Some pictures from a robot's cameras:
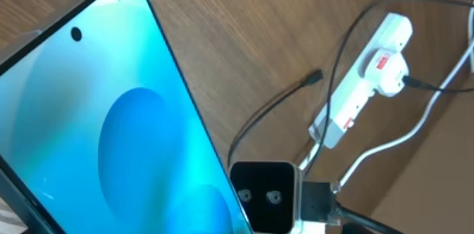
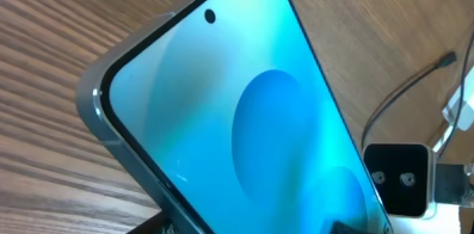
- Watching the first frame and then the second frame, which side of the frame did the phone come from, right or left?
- left
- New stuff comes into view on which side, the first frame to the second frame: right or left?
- left
